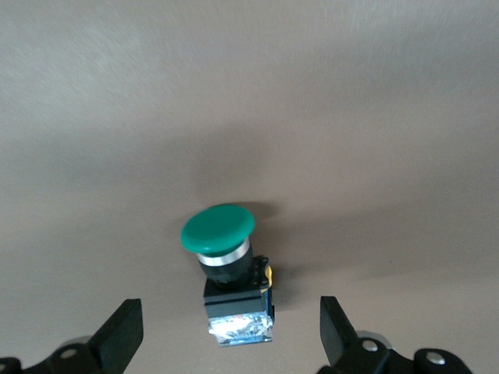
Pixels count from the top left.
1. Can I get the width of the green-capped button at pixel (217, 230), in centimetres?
roughly 3.6 centimetres
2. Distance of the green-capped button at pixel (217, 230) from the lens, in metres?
roughly 0.149 metres
